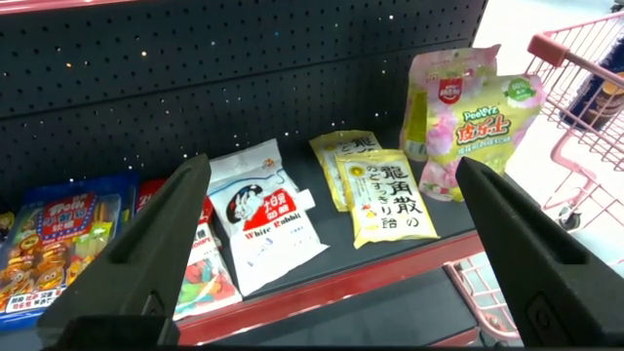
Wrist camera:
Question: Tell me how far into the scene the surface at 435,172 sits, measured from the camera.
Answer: 514 millimetres

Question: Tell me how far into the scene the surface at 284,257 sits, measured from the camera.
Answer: 453 millimetres

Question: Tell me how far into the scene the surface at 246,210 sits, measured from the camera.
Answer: 476 millimetres

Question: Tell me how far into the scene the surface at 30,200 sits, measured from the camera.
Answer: 506 millimetres

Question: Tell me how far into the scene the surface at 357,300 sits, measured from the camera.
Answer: 825 millimetres

